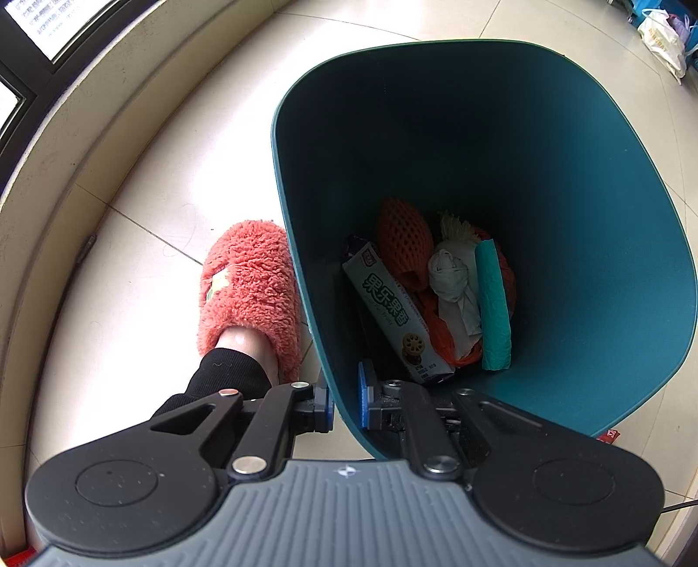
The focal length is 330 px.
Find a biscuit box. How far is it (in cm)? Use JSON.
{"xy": [384, 296], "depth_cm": 36.1}
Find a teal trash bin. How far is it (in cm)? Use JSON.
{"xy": [502, 134], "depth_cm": 23.4}
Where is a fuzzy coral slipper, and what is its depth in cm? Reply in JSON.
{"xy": [248, 280], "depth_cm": 35.9}
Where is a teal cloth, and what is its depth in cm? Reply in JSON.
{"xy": [493, 300], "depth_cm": 32.3}
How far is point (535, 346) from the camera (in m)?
0.302
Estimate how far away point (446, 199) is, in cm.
35.3
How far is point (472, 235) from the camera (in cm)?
37.1
